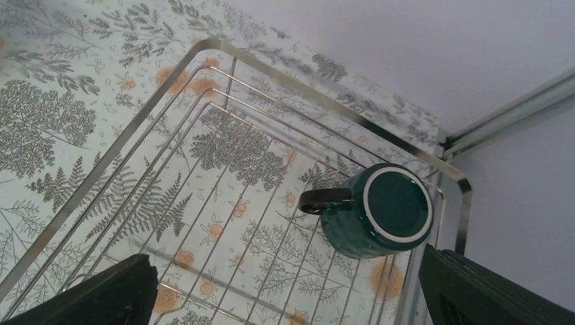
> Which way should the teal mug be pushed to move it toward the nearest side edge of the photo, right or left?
right
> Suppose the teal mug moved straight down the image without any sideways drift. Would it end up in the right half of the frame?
yes
